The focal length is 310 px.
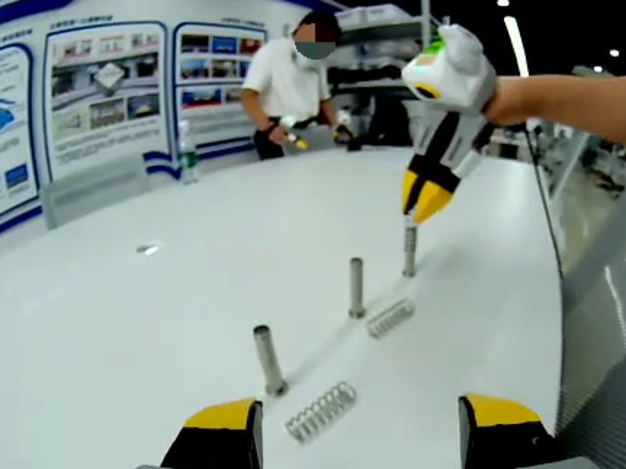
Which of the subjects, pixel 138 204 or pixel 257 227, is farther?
pixel 138 204

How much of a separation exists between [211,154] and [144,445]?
2544 millimetres

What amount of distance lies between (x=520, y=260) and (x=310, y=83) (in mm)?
1566

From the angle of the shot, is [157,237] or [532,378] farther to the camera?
[157,237]

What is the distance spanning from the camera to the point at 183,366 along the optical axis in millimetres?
231

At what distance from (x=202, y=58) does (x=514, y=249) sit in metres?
2.535

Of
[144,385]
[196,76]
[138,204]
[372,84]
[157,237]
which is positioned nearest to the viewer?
[144,385]

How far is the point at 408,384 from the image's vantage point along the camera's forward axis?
0.199m

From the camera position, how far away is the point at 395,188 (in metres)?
0.758

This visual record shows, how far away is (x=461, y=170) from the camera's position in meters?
0.268

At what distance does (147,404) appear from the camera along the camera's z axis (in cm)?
19.0

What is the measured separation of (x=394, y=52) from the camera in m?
2.794

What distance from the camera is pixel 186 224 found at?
0.594 m

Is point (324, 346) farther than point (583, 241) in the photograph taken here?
No

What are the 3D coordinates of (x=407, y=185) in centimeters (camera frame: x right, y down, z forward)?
(10.1, -5.5, 32.1)

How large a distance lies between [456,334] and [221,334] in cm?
21.7

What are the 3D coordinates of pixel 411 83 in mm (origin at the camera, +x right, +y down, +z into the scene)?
(90, -148, 260)

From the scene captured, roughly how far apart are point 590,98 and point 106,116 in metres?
2.337

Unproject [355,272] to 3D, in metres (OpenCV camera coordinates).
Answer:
(0.036, 0.033, 0.264)

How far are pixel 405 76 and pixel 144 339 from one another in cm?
36.3

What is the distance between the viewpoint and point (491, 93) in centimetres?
24.2

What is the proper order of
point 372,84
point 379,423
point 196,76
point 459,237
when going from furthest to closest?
1. point 372,84
2. point 196,76
3. point 459,237
4. point 379,423

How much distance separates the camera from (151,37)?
5.549ft
